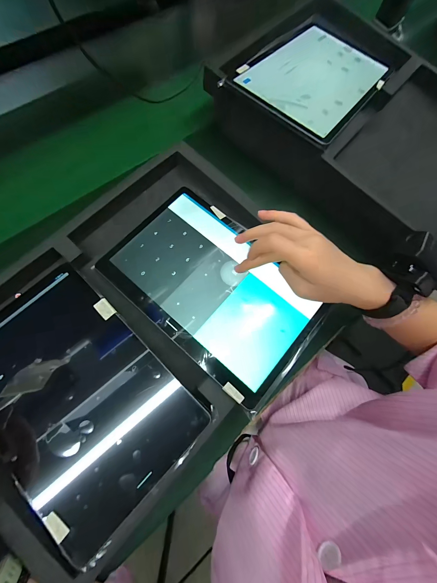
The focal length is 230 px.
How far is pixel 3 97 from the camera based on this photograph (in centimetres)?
52.3

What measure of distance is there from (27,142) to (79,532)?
56.6cm

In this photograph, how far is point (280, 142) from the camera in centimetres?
33.4

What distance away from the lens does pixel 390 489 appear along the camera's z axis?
17.6 centimetres

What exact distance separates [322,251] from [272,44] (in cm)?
36.3

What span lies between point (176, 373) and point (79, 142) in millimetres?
519

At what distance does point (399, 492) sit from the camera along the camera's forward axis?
0.172 metres

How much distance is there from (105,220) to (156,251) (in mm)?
88

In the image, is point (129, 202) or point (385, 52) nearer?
point (129, 202)

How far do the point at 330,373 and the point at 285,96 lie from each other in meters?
0.456

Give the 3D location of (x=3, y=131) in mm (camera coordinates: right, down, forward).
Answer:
(-352, -261, 379)

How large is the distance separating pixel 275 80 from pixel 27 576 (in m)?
0.609

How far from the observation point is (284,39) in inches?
14.35

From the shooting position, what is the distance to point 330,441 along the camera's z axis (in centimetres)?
22.3

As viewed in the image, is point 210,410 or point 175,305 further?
point 175,305

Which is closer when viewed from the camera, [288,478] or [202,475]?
[288,478]

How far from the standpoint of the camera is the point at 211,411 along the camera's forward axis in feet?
0.815

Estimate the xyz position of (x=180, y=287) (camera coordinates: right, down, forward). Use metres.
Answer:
(-0.046, -0.005, 0.286)

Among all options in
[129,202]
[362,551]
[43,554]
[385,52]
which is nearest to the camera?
[362,551]

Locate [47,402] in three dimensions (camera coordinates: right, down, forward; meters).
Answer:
(-0.716, 0.463, 0.973)

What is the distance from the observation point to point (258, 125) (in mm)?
335

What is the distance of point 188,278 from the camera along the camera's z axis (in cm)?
29.0

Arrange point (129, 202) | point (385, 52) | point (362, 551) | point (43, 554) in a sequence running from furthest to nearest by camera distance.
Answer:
point (385, 52) → point (129, 202) → point (43, 554) → point (362, 551)
